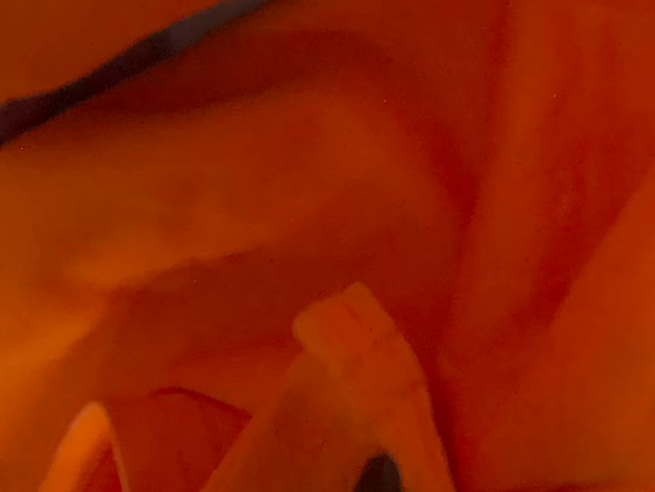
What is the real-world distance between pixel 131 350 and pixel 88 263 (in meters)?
0.022

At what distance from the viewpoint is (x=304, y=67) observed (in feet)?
0.375

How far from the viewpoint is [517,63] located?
0.101 meters

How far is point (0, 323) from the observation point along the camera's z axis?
13.8cm

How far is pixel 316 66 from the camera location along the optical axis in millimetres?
114

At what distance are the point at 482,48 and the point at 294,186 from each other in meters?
0.043

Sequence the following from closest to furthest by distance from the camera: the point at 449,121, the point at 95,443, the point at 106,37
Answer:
1. the point at 106,37
2. the point at 449,121
3. the point at 95,443

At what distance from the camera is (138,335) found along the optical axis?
0.142 metres

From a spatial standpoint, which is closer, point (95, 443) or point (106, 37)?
point (106, 37)

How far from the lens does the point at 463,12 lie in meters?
0.105

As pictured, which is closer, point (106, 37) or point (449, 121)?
point (106, 37)

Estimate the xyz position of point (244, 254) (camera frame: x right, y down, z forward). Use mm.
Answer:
(-15, 1, 128)

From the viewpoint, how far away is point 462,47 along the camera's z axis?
10.7 cm

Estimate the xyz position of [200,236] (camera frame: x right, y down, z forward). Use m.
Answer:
(-0.023, -0.003, 0.126)

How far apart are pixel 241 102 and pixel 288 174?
1.5cm

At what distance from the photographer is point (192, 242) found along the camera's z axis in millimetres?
127

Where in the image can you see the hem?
(374, 366)
